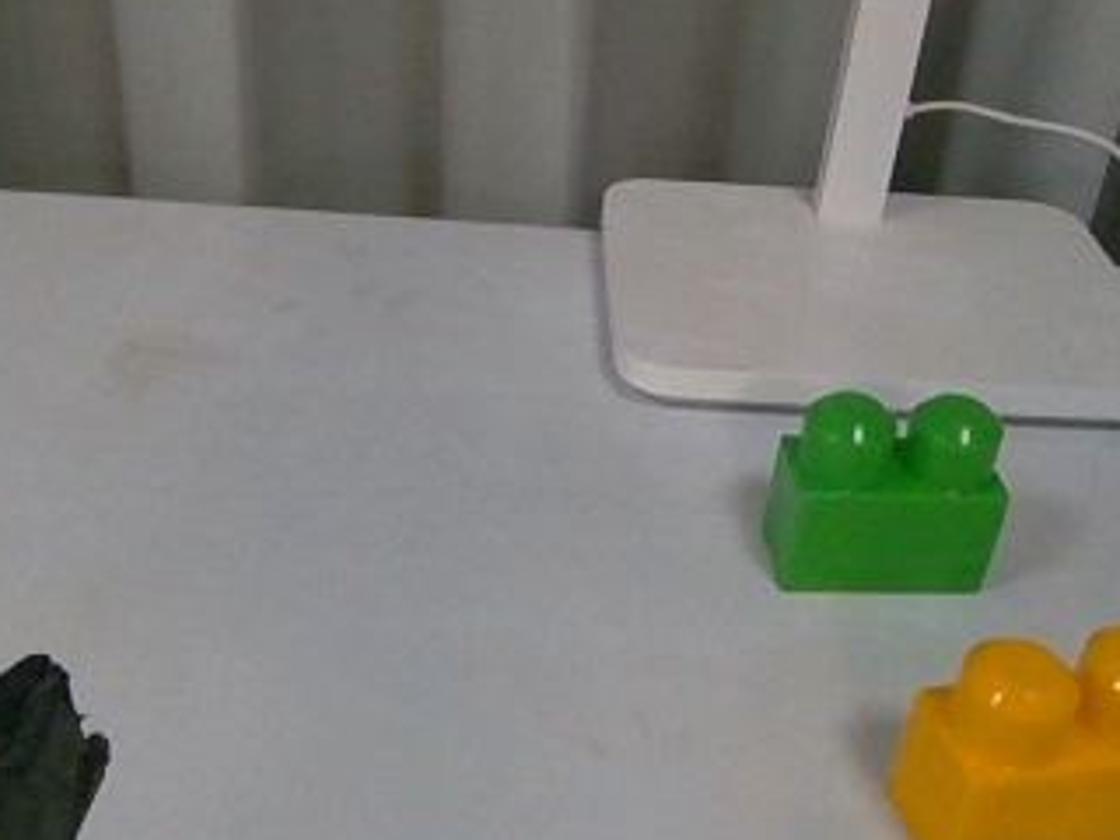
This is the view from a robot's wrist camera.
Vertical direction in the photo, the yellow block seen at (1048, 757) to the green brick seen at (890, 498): up.
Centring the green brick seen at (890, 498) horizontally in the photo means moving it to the left.
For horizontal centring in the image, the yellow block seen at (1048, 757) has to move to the left.
